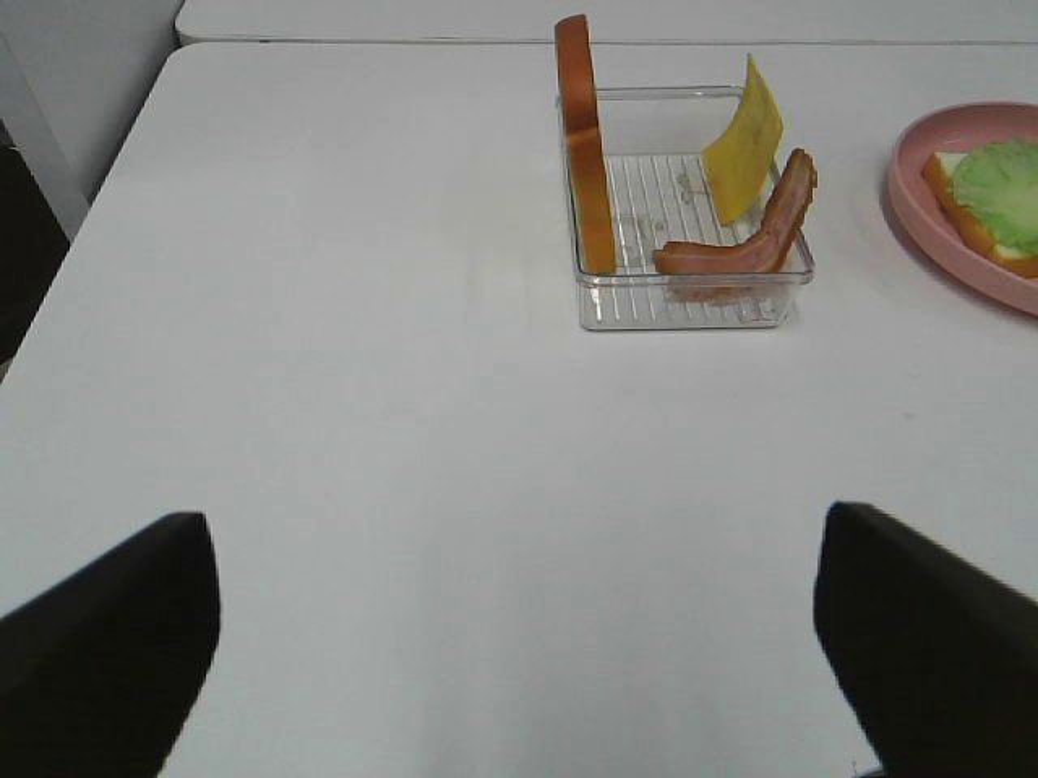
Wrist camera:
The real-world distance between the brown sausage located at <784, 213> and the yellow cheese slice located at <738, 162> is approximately 8 centimetres.
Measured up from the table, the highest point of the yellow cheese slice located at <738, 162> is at 7 centimetres.
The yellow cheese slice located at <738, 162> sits 55 centimetres from the camera.
